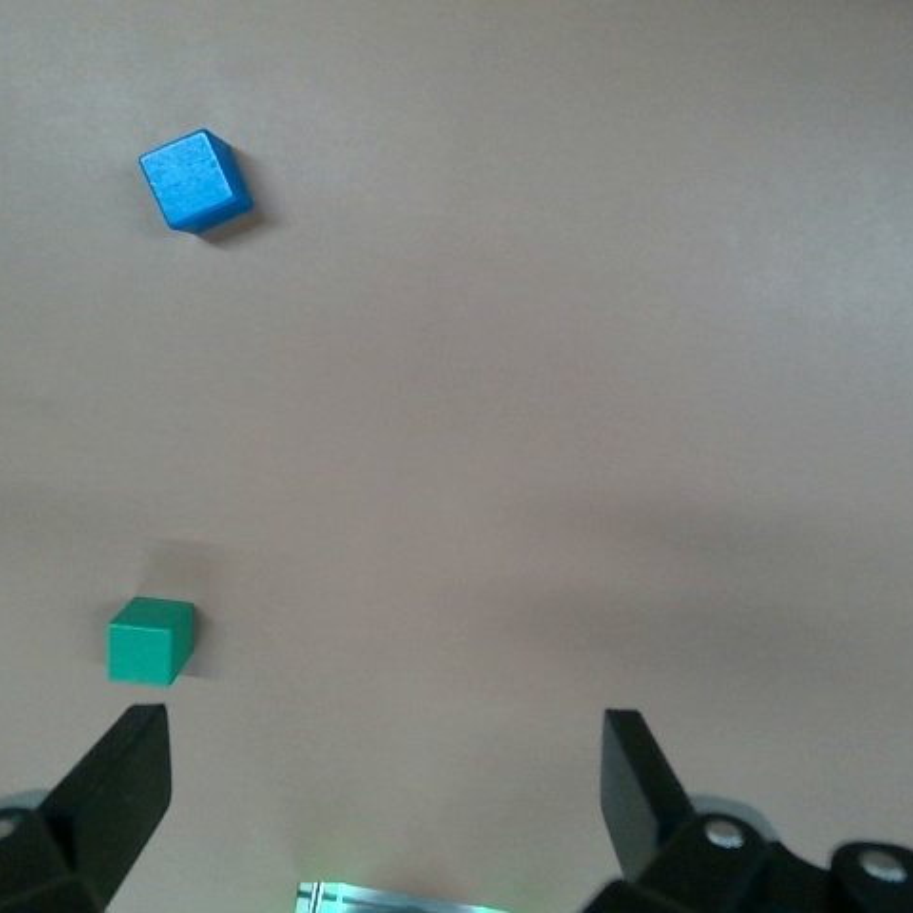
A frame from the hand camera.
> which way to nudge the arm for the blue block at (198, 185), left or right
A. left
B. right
A
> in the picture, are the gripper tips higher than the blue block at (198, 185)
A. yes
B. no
B
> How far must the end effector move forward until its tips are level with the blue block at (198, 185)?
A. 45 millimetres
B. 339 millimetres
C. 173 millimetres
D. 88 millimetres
B
